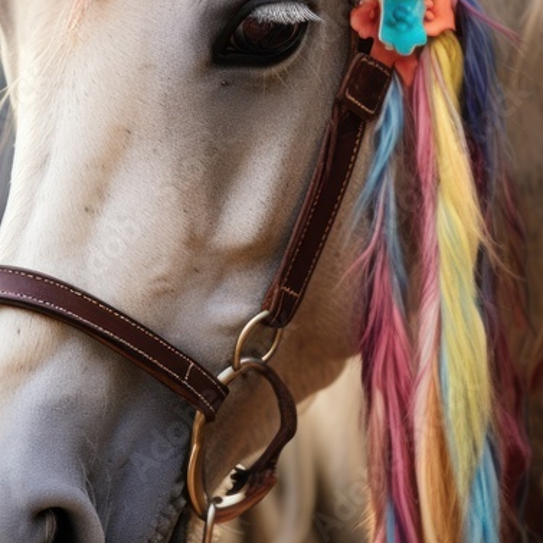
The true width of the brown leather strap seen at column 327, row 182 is 17 millimeters.
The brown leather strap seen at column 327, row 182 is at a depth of 856 millimeters.
